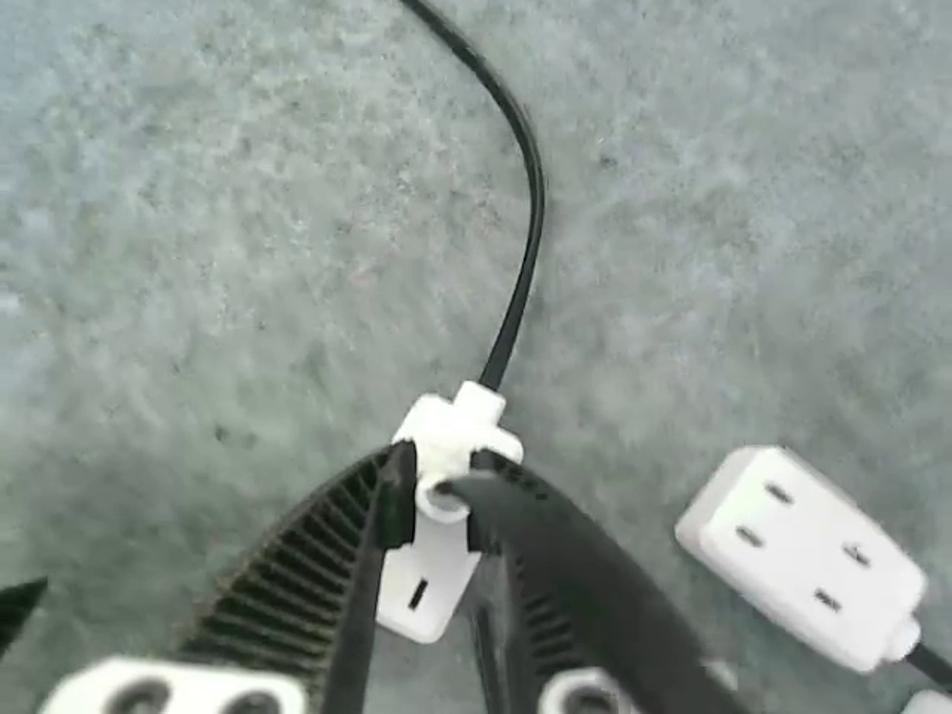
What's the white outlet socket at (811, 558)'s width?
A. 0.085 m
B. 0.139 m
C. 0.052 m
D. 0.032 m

D

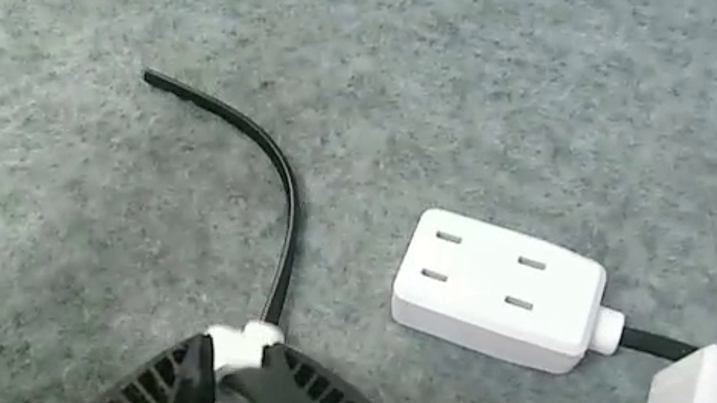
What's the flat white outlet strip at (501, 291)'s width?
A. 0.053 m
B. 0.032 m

B

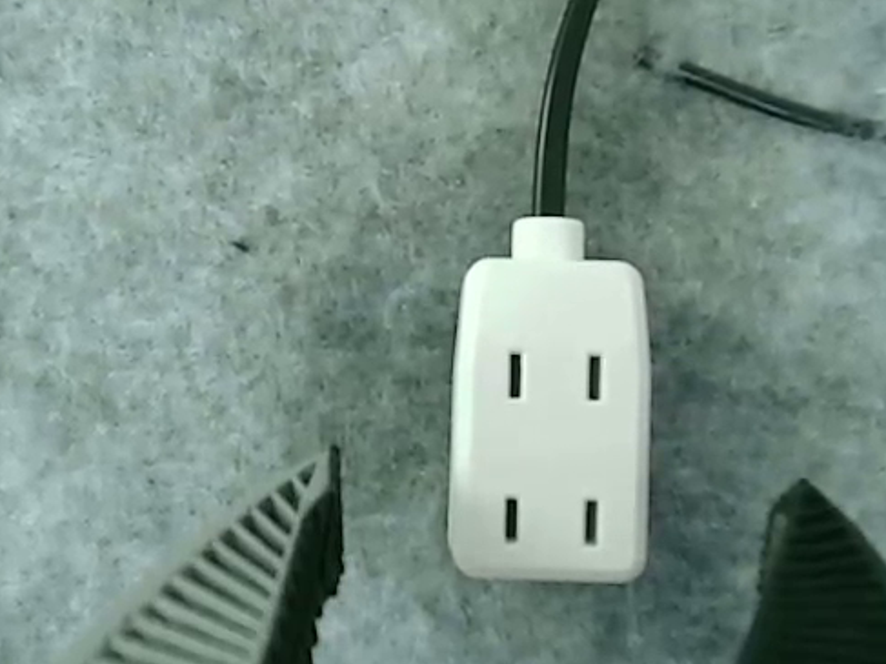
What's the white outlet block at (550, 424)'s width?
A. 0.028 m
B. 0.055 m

A

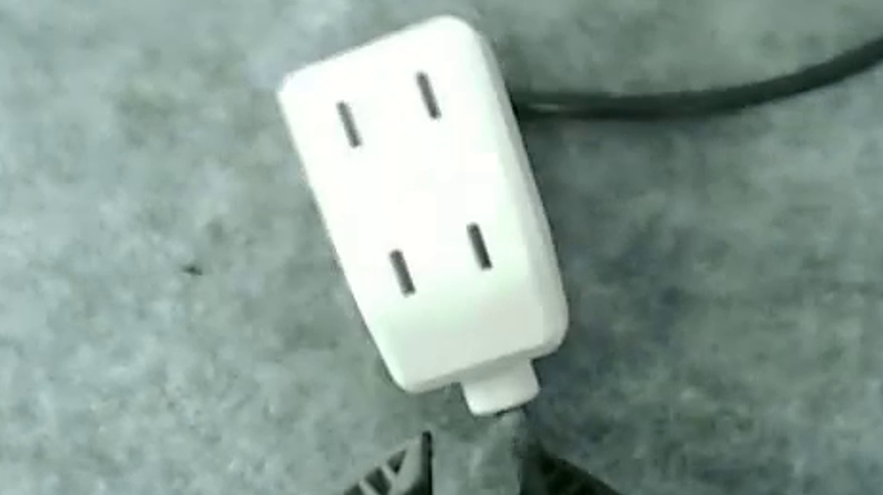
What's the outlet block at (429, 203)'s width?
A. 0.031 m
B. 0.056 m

A

